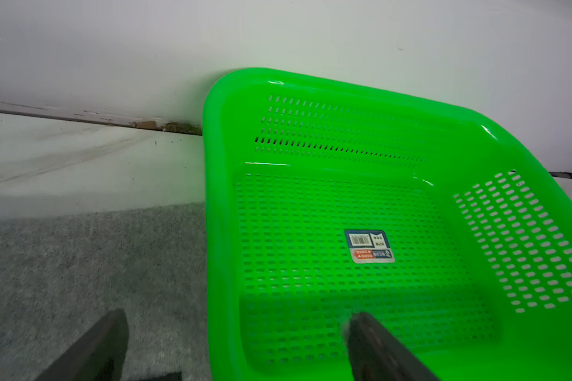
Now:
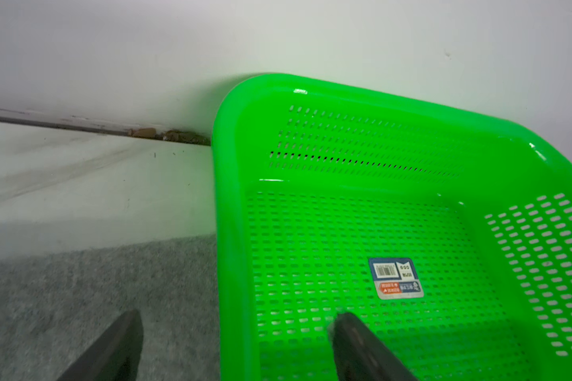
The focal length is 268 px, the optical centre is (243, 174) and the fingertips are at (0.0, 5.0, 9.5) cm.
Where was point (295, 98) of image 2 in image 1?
[273, 88]
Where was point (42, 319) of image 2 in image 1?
[66, 258]
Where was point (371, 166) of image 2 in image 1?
[346, 151]
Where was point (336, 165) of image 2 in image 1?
[315, 150]
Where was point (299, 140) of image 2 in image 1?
[280, 127]
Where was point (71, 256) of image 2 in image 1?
[88, 214]
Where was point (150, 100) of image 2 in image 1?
[150, 95]
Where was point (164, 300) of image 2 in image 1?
[164, 249]
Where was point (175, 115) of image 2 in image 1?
[173, 109]
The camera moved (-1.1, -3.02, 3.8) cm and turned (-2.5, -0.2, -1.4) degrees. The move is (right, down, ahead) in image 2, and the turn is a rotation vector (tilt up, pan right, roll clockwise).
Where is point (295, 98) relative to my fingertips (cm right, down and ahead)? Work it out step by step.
Same point in image 1: (273, 88)
Lens distortion: small, but non-square pixels can throw off triangulation
Depth ~ 20.5 cm
Right of the camera ~ 4.0 cm
Down from the camera ~ -5.5 cm
Offset = (right, down, depth) - fingertips = (4.0, -5.5, 20.5) - (0.0, 5.0, 9.5) = (4.0, -10.5, 11.0) cm
Between the fingers? no
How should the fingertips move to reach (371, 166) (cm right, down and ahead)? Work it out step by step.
Same point in image 1: (346, 151)
Lens distortion: small
Corrected for the turn = (346, 151) rotated by (2.5, 0.2, 1.4) degrees = (348, 142)
Disparity in y = 142 - 166 = -24 px
Pixels from centre = 142 - 174 = -32 px
Depth = (focal length * move down - pixels from centre * move ahead) / disparity = (268 * (-3.02) - (-32) * 3.8) / (-24) = (-809.36 - (-121.6)) / (-24) = -687.76 / (-24) = 28.7 cm
Right of the camera = (x - centre x) * depth / focal length = (371 - 243) * 28.7 / 268 = 13.7 cm
Down from the camera = (y - centre y) * depth / focal length = (166 - 174) * 28.7 / 268 = -0.9 cm
Offset = (right, down, depth) - fingertips = (13.7, -0.9, 28.7) - (0.0, 5.0, 9.5) = (13.7, -5.9, 19.2) cm
Between the fingers? no
